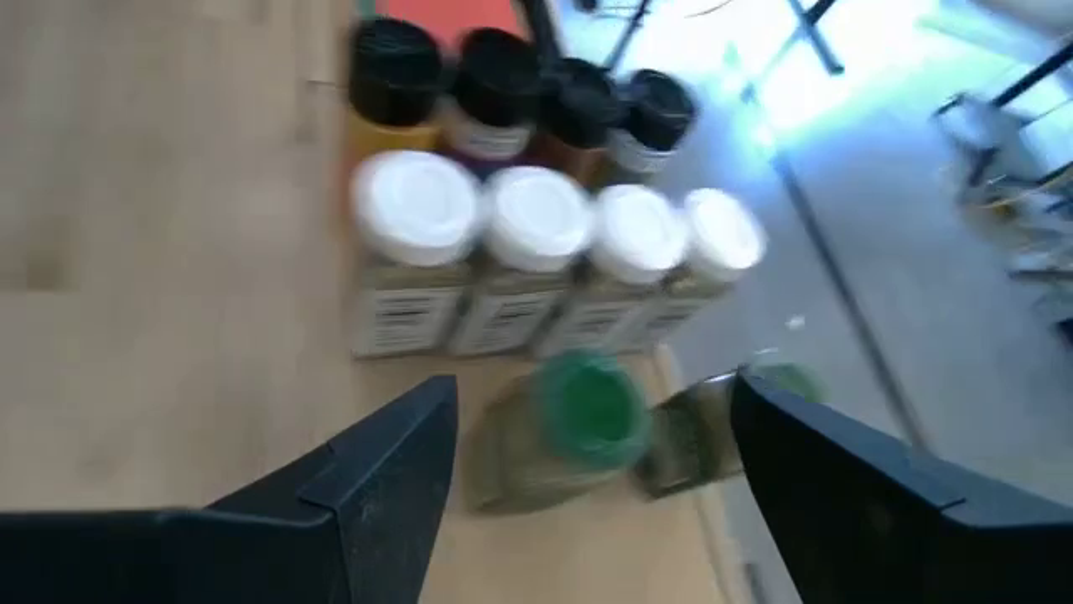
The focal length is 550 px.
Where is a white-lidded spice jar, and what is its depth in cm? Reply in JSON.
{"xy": [639, 237], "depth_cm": 22.9}
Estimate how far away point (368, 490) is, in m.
0.066
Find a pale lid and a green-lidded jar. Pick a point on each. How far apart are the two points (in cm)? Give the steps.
Pale lid: at (414, 198), depth ≈ 19.8 cm
Green-lidded jar: at (560, 435), depth ≈ 18.1 cm
Gap in the image plane ≈ 9.7 cm
Depth gap = 19.8 - 18.1 = 1.7 cm
Distance = √(gap in the image plane² + depth gap²) = √(9.7² + 1.7²) = 9.8 cm
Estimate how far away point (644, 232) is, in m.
0.231
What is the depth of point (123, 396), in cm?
26.6
